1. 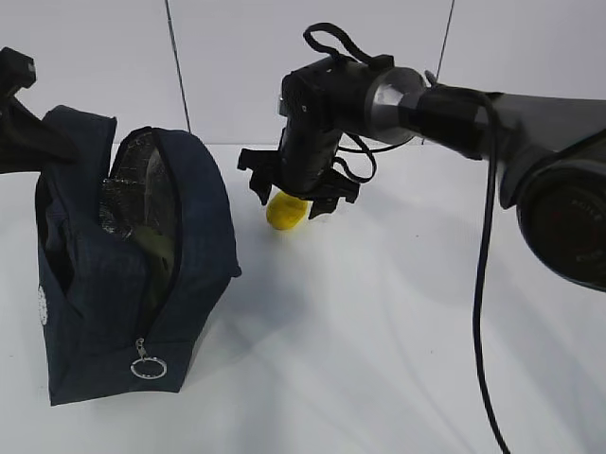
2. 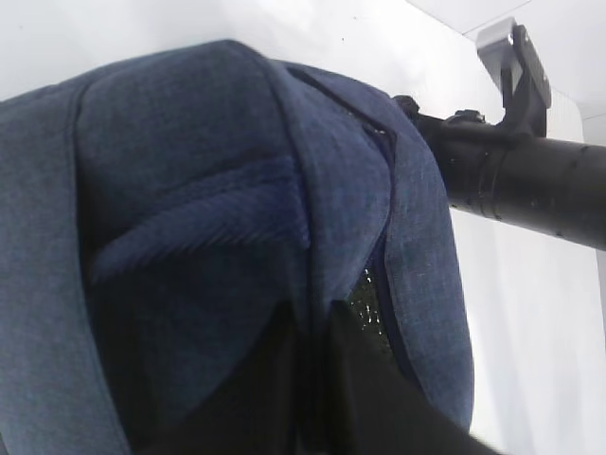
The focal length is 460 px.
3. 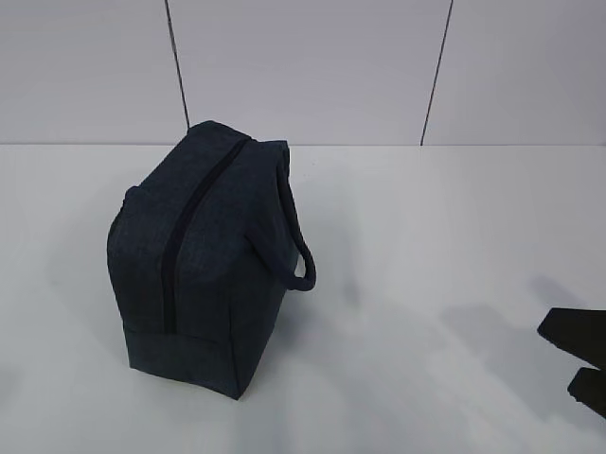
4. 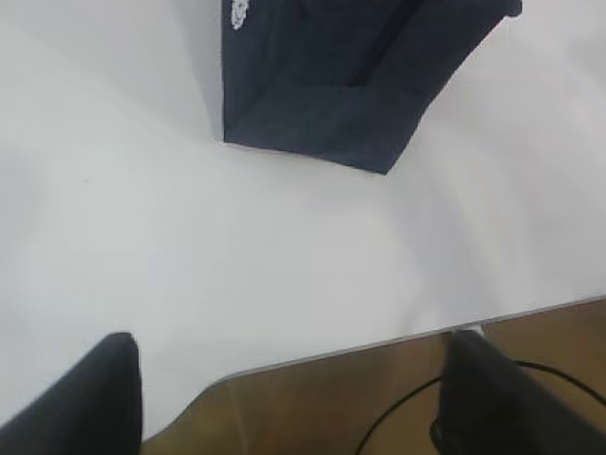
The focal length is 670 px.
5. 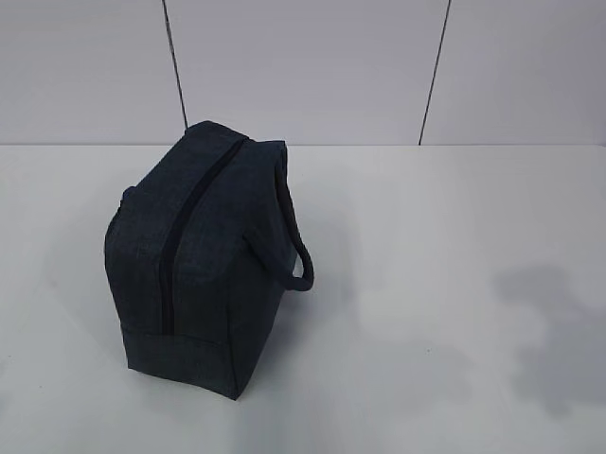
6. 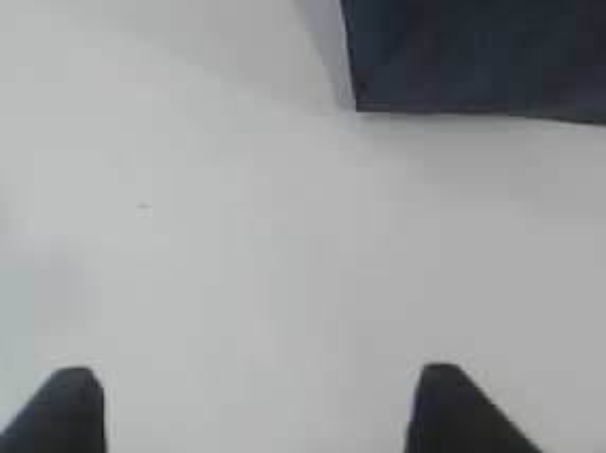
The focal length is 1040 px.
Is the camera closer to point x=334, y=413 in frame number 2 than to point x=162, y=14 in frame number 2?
yes
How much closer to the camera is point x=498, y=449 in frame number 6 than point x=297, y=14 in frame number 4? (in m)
0.243 meters
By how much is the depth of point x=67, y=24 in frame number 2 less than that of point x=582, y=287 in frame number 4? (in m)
0.200 meters
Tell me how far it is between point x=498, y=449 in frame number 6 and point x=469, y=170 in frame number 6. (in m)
0.309 meters
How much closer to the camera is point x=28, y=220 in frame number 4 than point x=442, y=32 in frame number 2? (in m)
0.163 meters
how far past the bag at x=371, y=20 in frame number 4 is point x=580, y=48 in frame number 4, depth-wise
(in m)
0.256 meters
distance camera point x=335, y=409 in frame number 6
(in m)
0.357 meters
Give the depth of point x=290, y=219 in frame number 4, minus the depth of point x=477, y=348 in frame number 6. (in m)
0.062 meters
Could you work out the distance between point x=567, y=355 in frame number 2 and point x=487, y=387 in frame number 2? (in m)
0.182 meters
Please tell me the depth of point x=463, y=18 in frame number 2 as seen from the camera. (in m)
0.531 meters
